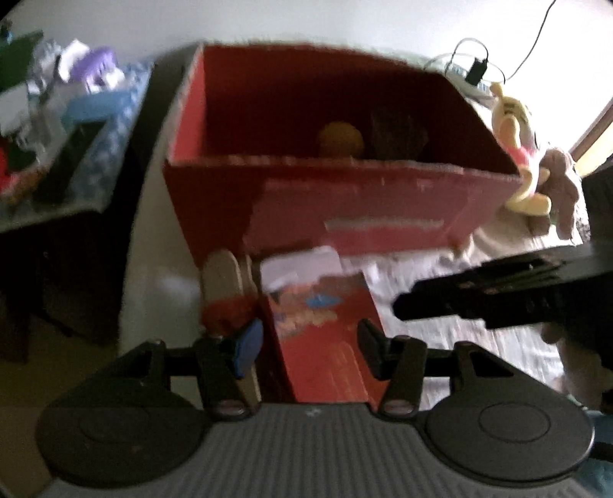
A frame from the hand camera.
nearer the camera? the yellow toy located at (x=339, y=140) or the large red cardboard box located at (x=345, y=203)
=> the large red cardboard box
nearer the camera? the yellow plush tiger located at (x=517, y=126) or the spot at (x=535, y=218)
=> the yellow plush tiger located at (x=517, y=126)
nearer the camera? the power strip located at (x=465, y=84) or the spot at (x=312, y=146)
=> the spot at (x=312, y=146)
nearer the camera? the smaller red carton located at (x=322, y=326) or the dark cup located at (x=399, y=134)
=> the smaller red carton
nearer the camera? the spot at (x=208, y=89) or the spot at (x=184, y=310)
=> the spot at (x=184, y=310)
nearer the camera? the spot at (x=227, y=131) or the spot at (x=331, y=72)
=> the spot at (x=331, y=72)
Distance from the smaller red carton located at (x=322, y=326) to the spot at (x=208, y=89), in inches? Round it.
=> 11 in
